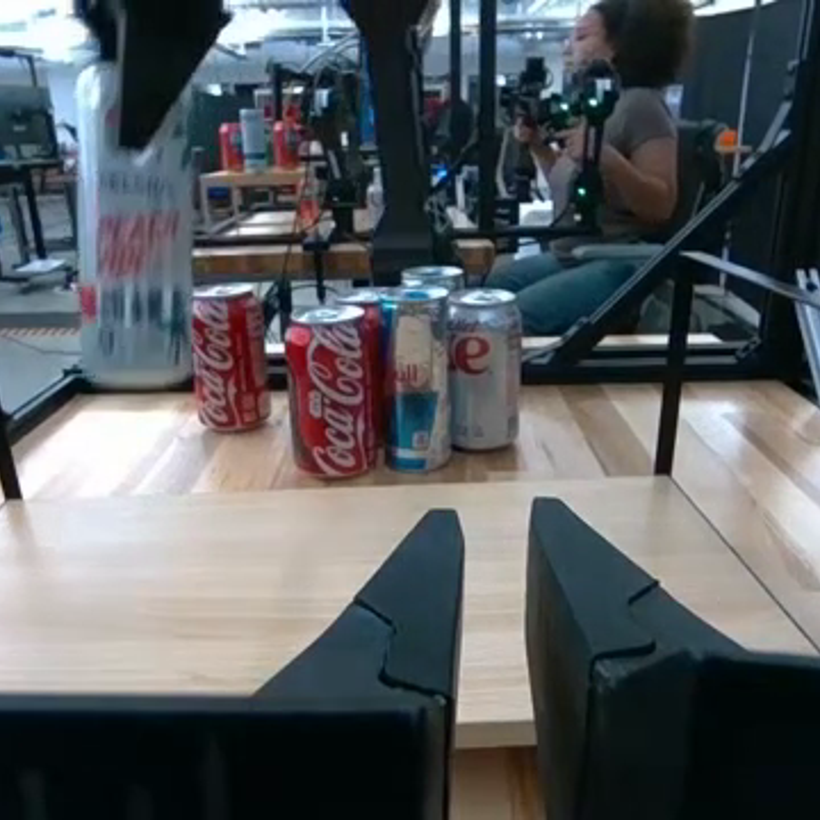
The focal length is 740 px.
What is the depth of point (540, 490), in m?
0.444
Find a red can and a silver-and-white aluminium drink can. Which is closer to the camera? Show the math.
Red can: at (233, 390), depth ≈ 64.7 cm
Silver-and-white aluminium drink can: at (486, 326), depth ≈ 56.5 cm
Compare the depths: 56.5 < 64.7
Answer: silver-and-white aluminium drink can
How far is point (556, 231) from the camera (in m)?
1.937
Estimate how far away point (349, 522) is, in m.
0.413
